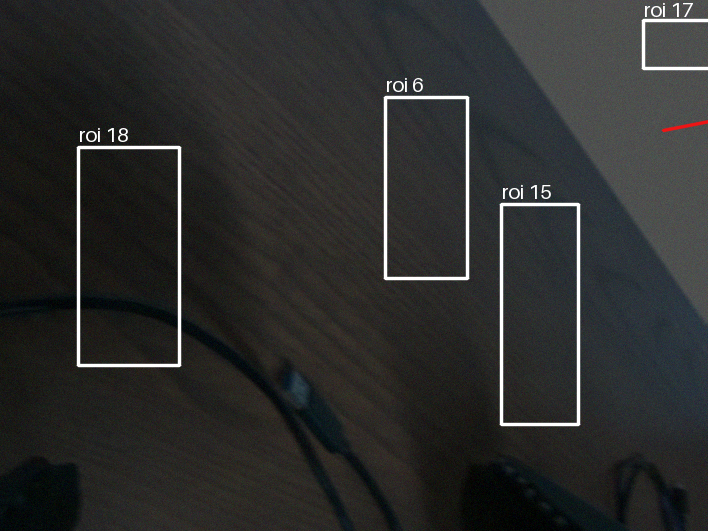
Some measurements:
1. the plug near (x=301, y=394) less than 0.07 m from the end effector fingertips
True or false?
false
